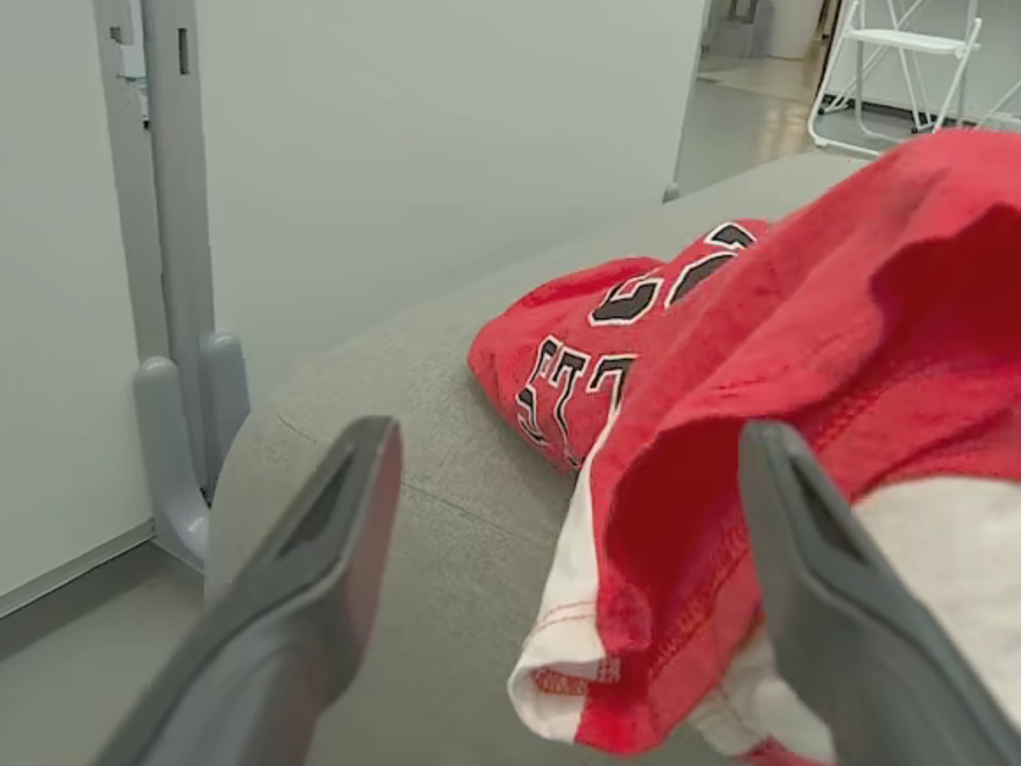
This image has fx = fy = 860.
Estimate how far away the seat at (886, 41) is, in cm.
338.3
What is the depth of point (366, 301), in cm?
96.0
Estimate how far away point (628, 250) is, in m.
0.73
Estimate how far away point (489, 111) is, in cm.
103.2
